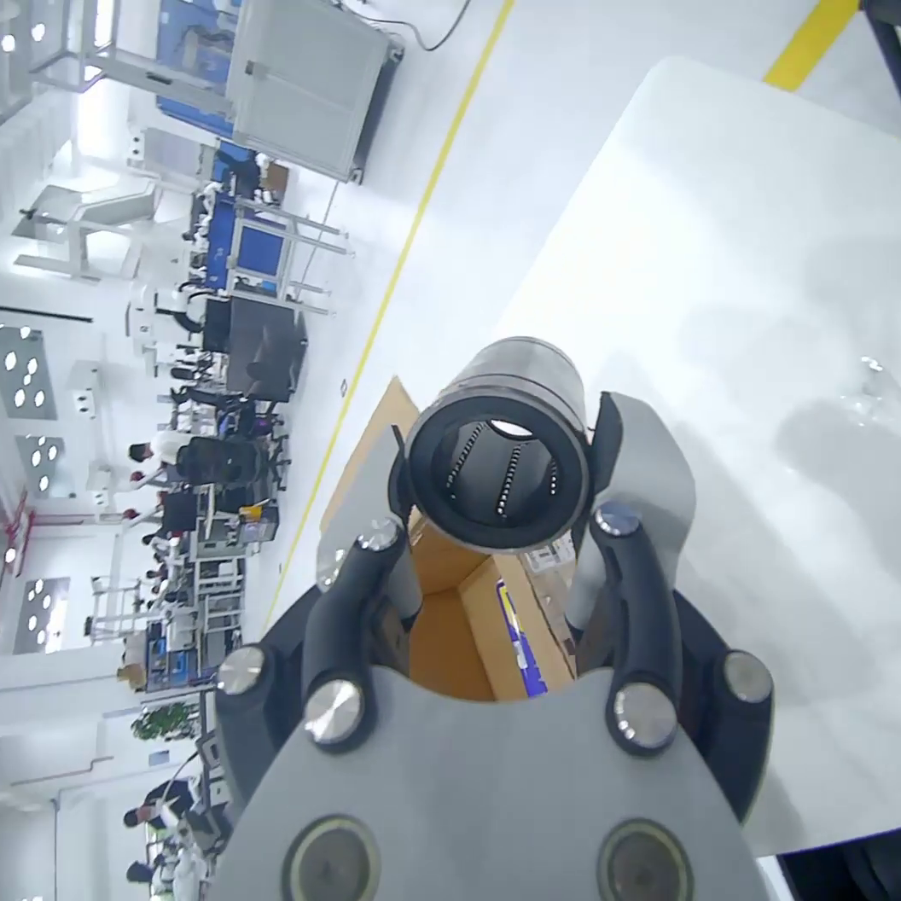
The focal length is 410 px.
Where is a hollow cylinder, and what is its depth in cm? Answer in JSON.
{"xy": [499, 451], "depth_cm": 13.2}
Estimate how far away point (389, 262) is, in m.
2.615
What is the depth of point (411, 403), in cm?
38.0
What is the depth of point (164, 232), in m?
4.528
